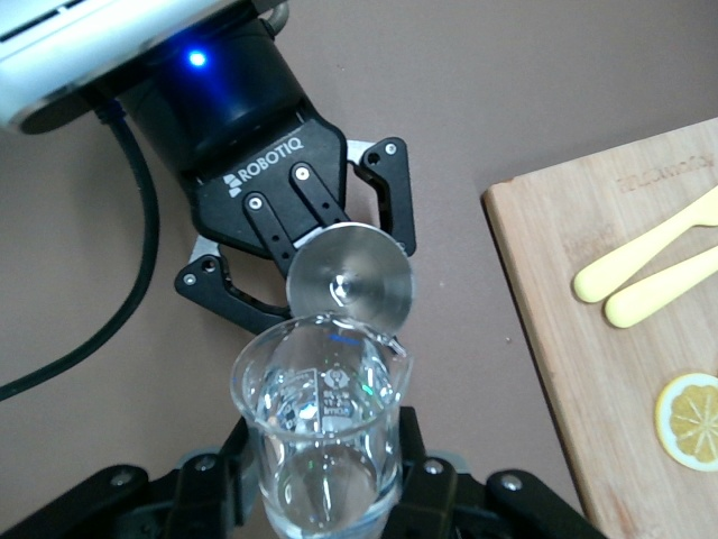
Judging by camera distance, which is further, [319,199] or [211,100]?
[319,199]

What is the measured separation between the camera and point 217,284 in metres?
0.19

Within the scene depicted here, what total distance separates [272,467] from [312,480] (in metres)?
0.01

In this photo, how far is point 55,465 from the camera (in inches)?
10.79

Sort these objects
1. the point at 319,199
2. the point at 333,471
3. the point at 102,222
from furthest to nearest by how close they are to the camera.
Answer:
the point at 102,222 > the point at 319,199 > the point at 333,471

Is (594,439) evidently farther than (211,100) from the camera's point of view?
Yes

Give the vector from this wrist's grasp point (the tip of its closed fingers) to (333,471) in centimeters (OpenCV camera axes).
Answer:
(0.3, -0.1, -3.6)

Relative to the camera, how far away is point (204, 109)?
16.3cm

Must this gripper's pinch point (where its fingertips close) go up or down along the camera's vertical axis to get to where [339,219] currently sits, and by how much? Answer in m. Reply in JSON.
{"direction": "up", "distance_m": 0.082}

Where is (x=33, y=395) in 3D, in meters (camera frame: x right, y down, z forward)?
(-0.212, 0.080, 0.278)

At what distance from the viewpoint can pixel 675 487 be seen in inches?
10.48

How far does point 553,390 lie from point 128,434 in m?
0.27

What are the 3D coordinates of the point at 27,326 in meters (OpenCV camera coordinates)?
(-0.219, 0.036, 0.282)

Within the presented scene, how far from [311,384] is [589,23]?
33.1 centimetres

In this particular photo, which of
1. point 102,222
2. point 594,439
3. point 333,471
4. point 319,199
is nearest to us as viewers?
point 333,471

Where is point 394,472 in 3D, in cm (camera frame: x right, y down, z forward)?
(1.0, 6.3, 13.6)

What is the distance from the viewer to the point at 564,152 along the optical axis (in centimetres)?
30.1

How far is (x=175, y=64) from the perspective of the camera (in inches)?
6.21

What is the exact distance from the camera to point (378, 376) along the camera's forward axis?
13.8cm

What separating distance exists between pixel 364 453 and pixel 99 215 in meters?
0.26

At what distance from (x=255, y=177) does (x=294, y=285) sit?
0.190 ft

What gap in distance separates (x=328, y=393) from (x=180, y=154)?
11.2cm

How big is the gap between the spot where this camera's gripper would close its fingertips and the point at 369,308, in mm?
48

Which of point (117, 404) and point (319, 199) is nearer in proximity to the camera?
point (319, 199)

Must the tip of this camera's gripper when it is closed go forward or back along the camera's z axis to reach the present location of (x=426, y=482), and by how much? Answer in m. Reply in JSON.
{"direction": "back", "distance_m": 0.054}

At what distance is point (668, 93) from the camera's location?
0.31 m

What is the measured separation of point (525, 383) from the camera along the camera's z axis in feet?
0.94
